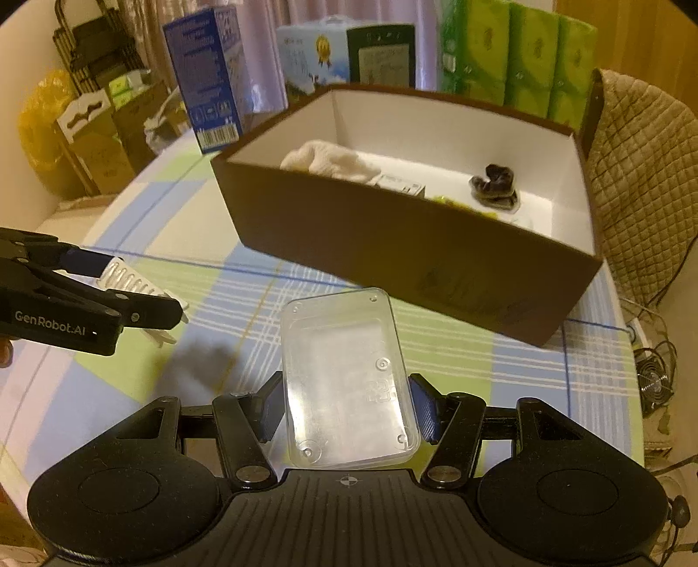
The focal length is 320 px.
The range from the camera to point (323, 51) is 39.6cm.
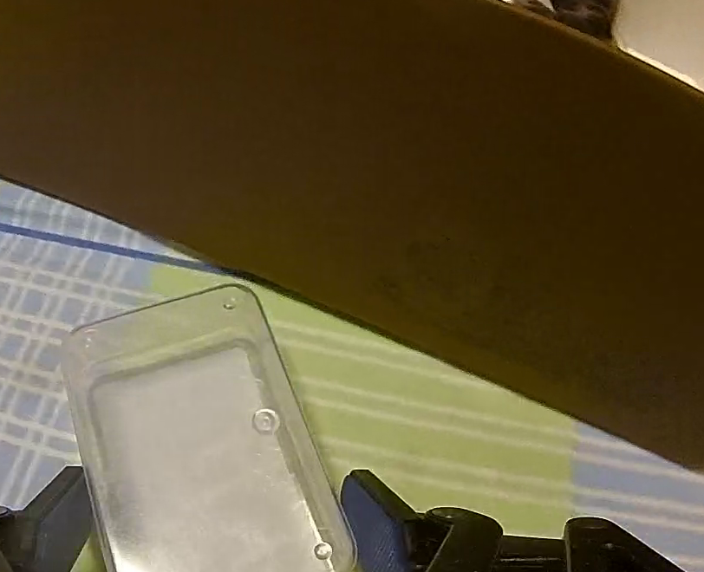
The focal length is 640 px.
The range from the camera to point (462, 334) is 18.9cm.
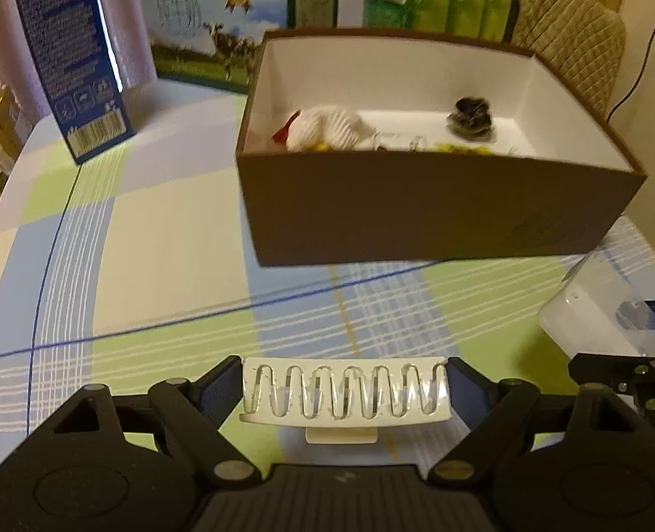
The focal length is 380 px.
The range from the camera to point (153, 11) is 41.9cm.
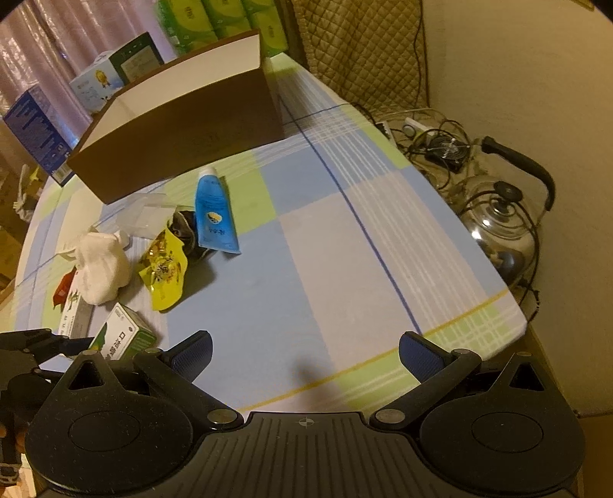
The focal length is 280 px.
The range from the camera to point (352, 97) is 76.3cm.
